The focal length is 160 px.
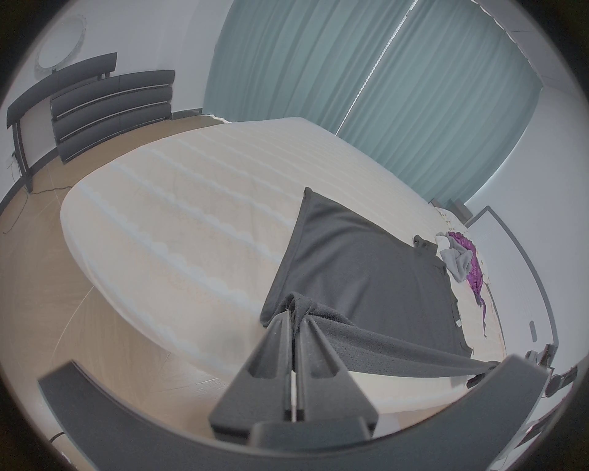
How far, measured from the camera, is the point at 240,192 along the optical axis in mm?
280

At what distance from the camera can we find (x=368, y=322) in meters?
0.19

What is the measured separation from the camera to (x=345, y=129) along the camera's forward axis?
52.68 inches

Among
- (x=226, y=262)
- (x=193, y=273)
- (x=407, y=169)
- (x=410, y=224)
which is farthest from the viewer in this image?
(x=407, y=169)

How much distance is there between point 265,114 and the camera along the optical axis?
1456mm

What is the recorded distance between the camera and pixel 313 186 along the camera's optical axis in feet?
1.31

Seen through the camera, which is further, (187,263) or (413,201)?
(413,201)

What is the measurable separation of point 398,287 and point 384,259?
0.06 m

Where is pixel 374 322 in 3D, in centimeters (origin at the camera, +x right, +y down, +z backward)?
(11.4, 12.3, -19.3)

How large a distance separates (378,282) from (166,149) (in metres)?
0.50

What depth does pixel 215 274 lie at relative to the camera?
0.17 meters

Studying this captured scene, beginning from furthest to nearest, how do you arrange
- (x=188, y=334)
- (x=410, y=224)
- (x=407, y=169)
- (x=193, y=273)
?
(x=407, y=169), (x=410, y=224), (x=193, y=273), (x=188, y=334)

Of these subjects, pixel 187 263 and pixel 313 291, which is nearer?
pixel 187 263

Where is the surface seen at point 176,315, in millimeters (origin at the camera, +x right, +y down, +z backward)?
(-124, 84, -132)

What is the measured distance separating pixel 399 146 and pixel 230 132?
159.0 cm

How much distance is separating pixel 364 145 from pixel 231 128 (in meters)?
1.41

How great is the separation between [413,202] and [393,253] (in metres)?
0.77

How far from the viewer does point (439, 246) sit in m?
0.55

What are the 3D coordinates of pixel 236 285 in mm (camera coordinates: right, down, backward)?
(-70, 60, -178)

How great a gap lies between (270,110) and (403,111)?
133.3 cm

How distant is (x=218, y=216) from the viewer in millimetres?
227

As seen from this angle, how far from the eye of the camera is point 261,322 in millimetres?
165
